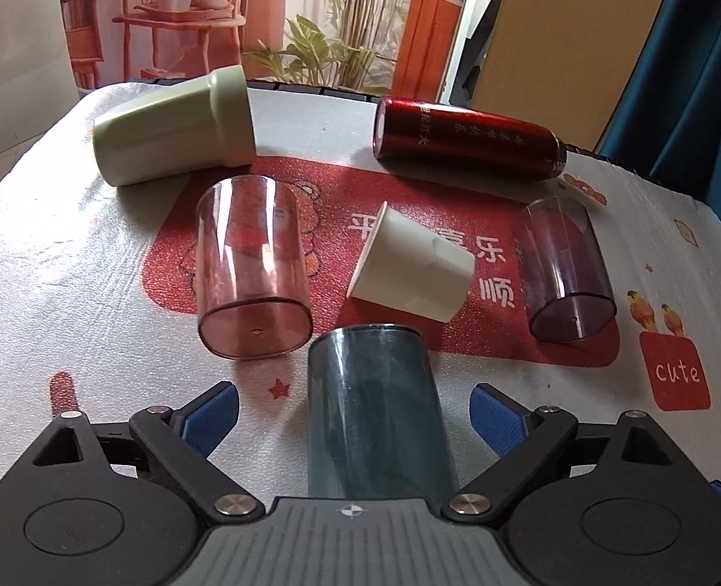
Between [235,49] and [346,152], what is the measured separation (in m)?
0.73

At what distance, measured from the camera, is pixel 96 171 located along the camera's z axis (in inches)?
12.28

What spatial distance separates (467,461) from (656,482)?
0.17 meters

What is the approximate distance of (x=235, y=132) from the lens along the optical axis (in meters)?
0.28

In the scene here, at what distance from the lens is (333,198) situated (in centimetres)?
32.7

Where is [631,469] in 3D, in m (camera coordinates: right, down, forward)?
(0.055, 0.035, 0.061)

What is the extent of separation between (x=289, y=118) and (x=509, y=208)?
247mm

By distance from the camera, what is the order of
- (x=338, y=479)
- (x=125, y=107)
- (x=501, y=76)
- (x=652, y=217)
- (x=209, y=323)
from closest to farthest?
(x=338, y=479), (x=209, y=323), (x=125, y=107), (x=652, y=217), (x=501, y=76)

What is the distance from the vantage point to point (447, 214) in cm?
33.6

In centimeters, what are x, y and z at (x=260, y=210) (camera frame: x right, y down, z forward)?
(-5.5, -4.6, 21.3)

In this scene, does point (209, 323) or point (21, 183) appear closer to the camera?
point (209, 323)

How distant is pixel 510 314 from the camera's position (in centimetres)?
28.1

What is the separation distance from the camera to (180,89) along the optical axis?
0.27 meters

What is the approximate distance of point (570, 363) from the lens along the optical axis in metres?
0.26

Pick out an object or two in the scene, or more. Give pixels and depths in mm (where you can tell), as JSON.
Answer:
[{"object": "clear blue cup", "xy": [374, 412]}, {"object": "pink clear cup", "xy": [250, 268]}, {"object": "white paper cup", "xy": [411, 273], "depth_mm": 227}, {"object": "red flask", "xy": [465, 137], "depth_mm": 336}, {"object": "green tumbler", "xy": [172, 135], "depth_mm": 269}, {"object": "purple clear cup", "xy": [560, 273]}]

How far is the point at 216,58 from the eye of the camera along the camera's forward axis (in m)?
0.86

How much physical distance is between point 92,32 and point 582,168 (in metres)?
1.34

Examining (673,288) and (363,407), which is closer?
(363,407)
